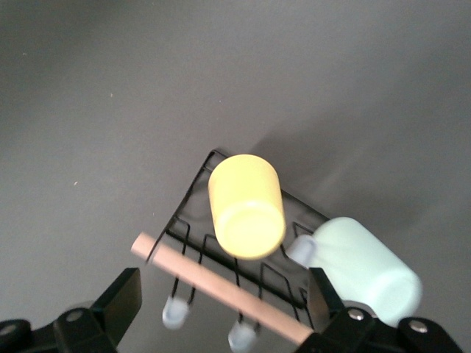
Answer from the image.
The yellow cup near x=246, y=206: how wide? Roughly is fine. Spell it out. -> Six centimetres.
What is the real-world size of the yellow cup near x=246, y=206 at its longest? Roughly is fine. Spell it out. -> Ten centimetres.
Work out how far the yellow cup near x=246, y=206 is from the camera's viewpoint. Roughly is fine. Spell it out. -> Twenty-two centimetres.
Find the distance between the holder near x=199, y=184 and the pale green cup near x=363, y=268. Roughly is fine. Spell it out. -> Twenty-two centimetres.
